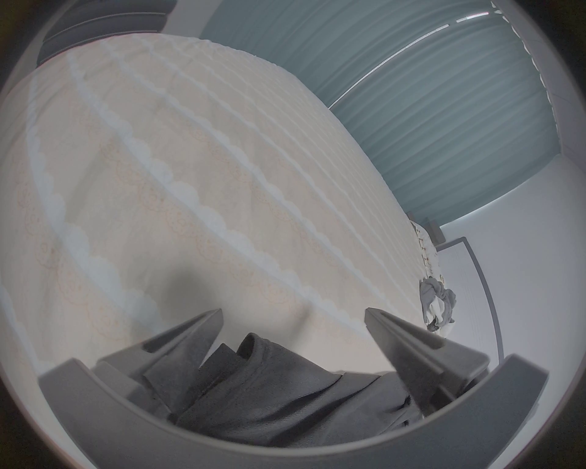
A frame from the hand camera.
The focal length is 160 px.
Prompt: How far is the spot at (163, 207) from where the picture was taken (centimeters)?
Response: 9.2 cm or so.

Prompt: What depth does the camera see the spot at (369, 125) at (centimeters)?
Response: I'd say 106.5 cm.

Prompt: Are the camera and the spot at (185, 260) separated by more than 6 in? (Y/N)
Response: N

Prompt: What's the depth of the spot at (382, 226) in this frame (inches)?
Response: The camera is 17.2 in from the spot at (382, 226).

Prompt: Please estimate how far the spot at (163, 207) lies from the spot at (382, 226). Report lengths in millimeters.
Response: Roughly 499 mm in a straight line.

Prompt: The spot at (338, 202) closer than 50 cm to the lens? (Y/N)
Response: Y

